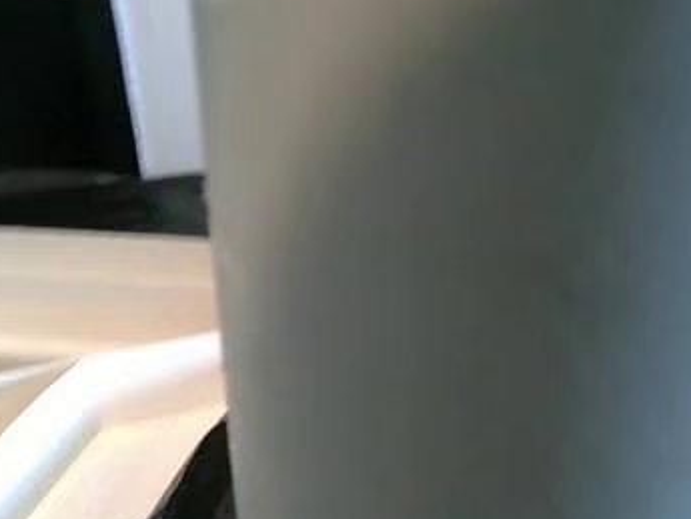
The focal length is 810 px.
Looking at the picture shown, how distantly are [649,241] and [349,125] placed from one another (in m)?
0.02

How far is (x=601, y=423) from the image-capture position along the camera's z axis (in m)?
0.05

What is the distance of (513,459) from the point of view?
5.3 centimetres

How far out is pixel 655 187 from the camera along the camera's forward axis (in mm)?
47

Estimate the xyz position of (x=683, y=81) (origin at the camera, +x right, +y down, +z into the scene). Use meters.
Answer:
(0.019, -0.010, 0.045)

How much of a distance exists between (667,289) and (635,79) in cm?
1.3

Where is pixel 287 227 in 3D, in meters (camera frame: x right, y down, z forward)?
(-0.004, -0.002, 0.057)

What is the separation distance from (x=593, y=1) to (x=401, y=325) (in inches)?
0.89

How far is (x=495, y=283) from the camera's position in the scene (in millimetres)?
50

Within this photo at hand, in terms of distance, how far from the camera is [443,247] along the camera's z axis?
0.05m

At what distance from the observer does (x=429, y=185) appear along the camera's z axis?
0.05 meters

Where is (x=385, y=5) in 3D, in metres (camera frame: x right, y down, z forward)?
(0.002, -0.015, 0.049)

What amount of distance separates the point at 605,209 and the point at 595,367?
0.033 feet

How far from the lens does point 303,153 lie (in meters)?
0.05

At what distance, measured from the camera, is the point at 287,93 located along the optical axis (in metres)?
0.06

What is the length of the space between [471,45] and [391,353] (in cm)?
2.0

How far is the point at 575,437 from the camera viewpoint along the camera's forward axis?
0.05 metres
